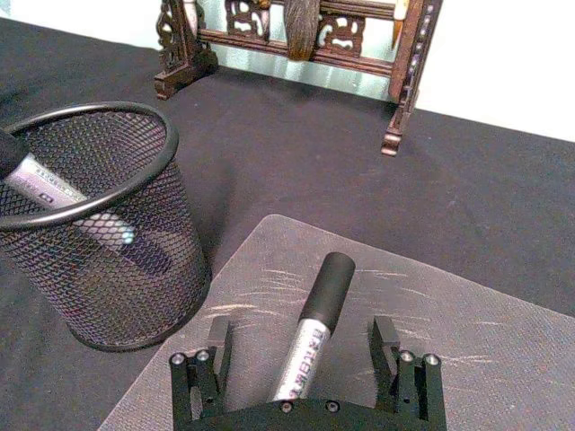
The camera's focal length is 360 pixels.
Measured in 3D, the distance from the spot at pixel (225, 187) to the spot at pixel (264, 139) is 75 millimeters.
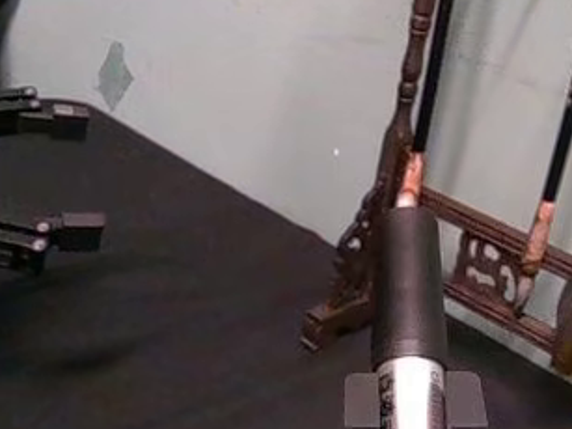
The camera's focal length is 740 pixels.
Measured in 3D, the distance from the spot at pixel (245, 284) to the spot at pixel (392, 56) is 191 millimeters.
